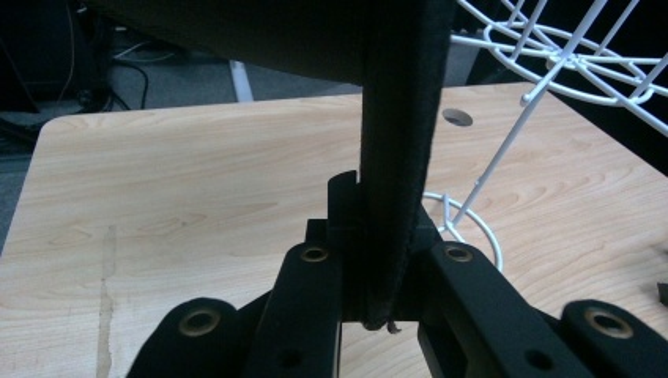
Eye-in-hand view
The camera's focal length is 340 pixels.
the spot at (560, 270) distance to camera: 354 millimetres.
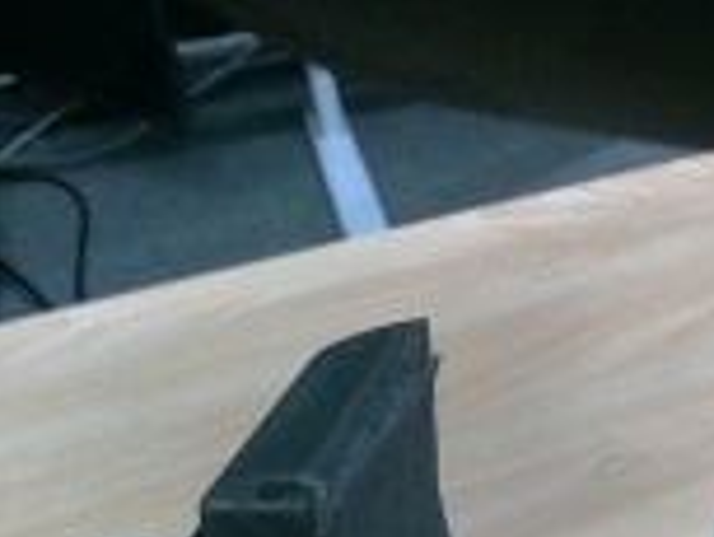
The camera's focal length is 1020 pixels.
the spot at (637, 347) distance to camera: 418 millimetres.
